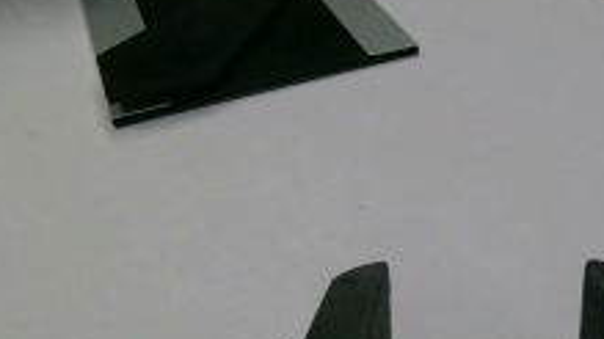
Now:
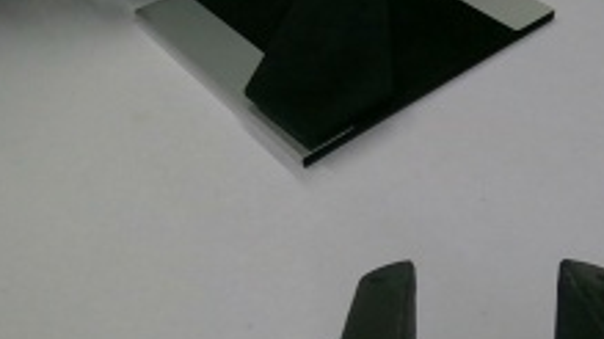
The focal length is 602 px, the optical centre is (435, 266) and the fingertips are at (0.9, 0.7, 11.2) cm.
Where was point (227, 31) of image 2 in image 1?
[140, 18]
